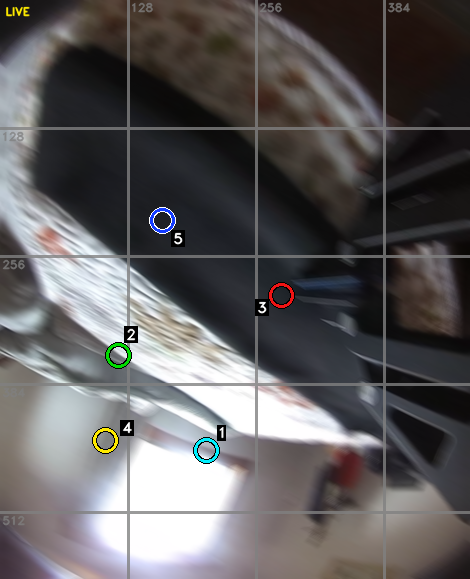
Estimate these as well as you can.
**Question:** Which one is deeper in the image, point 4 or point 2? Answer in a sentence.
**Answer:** Point 4 is further away.

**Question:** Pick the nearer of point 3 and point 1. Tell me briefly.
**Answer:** Point 3.

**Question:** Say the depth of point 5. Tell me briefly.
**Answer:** Depth: 116 millimeters.

